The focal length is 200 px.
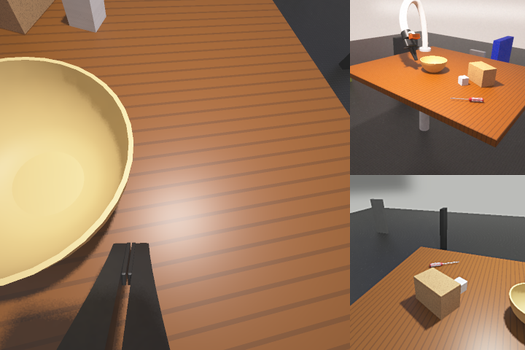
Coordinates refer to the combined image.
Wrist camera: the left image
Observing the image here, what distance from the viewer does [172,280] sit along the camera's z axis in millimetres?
155

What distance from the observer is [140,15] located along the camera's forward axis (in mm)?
274

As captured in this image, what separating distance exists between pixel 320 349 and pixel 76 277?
185 millimetres

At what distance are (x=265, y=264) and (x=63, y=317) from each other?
0.522 ft

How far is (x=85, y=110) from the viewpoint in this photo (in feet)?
0.54

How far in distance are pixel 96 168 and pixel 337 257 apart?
0.725ft

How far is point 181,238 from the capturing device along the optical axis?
0.17 metres

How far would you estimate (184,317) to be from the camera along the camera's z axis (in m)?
0.15

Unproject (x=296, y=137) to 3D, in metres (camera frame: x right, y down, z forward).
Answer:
(0.130, -0.041, 0.229)

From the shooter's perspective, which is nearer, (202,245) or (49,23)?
(202,245)

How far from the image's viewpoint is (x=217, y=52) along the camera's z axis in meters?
0.27

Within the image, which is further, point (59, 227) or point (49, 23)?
point (49, 23)

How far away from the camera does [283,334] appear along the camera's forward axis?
154mm

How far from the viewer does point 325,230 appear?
7.57 inches

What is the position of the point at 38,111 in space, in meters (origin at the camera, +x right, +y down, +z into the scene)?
(-0.120, -0.055, 0.165)

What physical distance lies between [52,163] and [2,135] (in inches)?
1.79

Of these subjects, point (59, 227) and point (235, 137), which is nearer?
point (59, 227)
